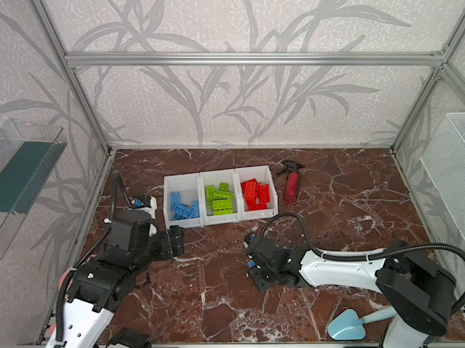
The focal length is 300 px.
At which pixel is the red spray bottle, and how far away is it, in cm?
(292, 180), 107.7 cm
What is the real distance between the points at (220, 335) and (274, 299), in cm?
17.6
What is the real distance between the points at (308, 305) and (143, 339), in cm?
43.9
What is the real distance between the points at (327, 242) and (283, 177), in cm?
28.8
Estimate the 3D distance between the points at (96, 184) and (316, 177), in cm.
84.4
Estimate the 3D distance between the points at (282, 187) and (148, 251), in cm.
61.8
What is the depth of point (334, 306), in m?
0.84
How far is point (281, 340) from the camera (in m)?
0.79
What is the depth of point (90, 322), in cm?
44.5
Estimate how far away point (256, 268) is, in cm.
80.3
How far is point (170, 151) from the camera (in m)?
1.23
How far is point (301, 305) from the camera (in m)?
0.84
